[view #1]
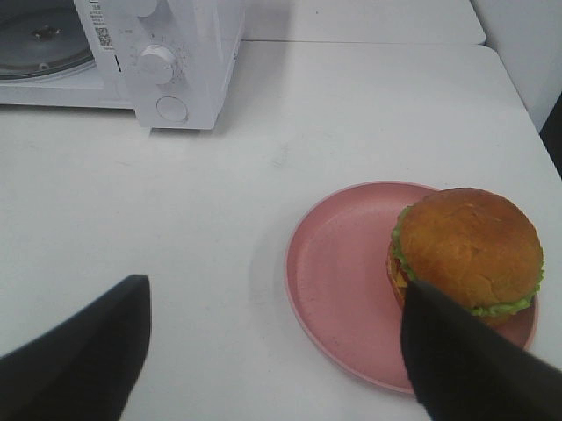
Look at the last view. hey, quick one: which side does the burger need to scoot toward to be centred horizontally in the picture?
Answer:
left
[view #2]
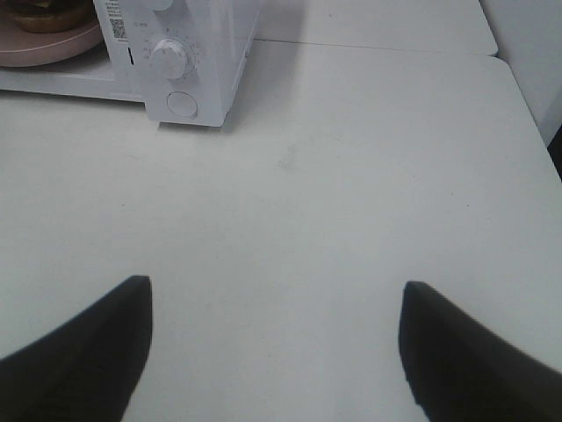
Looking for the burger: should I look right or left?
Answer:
left
